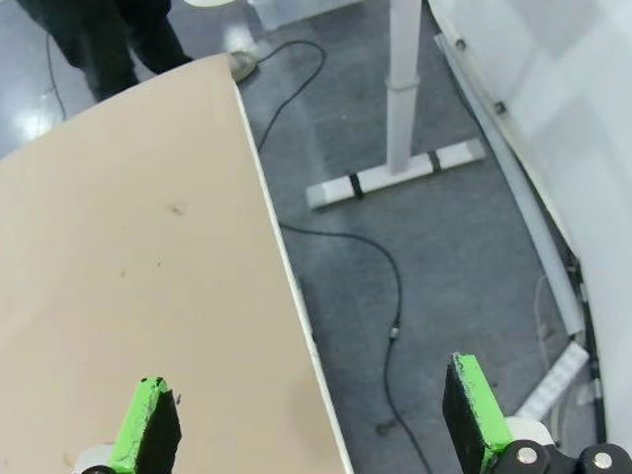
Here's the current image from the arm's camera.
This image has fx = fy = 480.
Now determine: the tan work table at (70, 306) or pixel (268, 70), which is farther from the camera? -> Pixel (268, 70).
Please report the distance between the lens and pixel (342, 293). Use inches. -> About 51.2 inches.
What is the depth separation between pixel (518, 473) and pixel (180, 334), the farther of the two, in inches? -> About 11.3 inches.
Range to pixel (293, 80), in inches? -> About 60.7 inches.
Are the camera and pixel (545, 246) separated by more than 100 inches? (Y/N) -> N.
